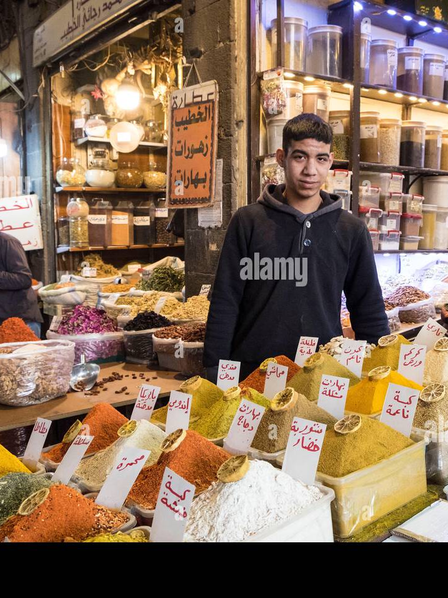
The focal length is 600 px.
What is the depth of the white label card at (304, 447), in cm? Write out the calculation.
Edges: (310, 420), (297, 480)
True size ≈ 11.5 cm
Size in pixels = √((310 - 297)² + (480 - 420)²) = 61 px
Depth = focal length · true size / size in pixels = 600 · 11.5 / 61 = 113.1 cm
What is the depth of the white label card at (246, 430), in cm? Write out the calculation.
Edges: (255, 402), (232, 454)
True size ≈ 12.1 cm
Size in pixels = √((255 - 232)² + (454 - 402)²) = 57 px
Depth = focal length · true size / size in pixels = 600 · 12.1 / 57 = 127.4 cm
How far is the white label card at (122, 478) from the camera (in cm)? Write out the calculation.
Edges: (137, 448), (106, 507)
True size ≈ 12.6 cm
Size in pixels = √((137 - 106)² + (507 - 448)²) = 67 px
Depth = focal length · true size / size in pixels = 600 · 12.6 / 67 = 112.8 cm
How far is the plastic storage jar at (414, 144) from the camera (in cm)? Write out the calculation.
Edges: (413, 120), (411, 167)
True size ≈ 33.7 cm
Size in pixels = √((413 - 411)² + (167 - 120)²) = 47 px
Depth = focal length · true size / size in pixels = 600 · 33.7 / 47 = 430.2 cm
